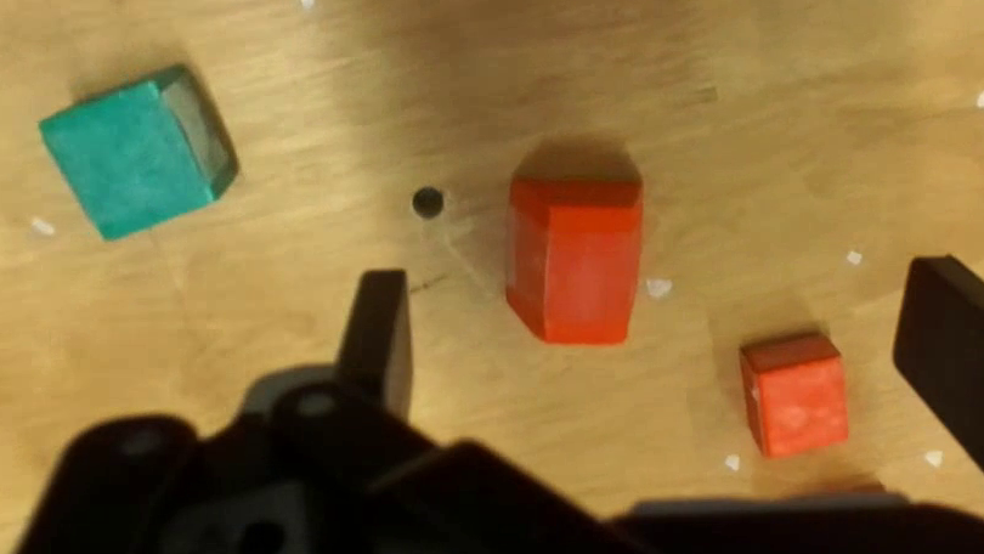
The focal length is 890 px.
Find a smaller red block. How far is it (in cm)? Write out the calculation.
Position in the image: (799, 402)
Opposite edges: (786, 335), (805, 451)
Apparent span = sqrt((805 - 786)^2 + (451 - 335)^2) = 118 px
Physical span ≈ 3.8 cm
Depth = focal length * physical span / apparent span = 890 * 3.8 / 118 = 28.7 cm
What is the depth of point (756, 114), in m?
0.263
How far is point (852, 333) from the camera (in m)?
0.284
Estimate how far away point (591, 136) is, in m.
0.263
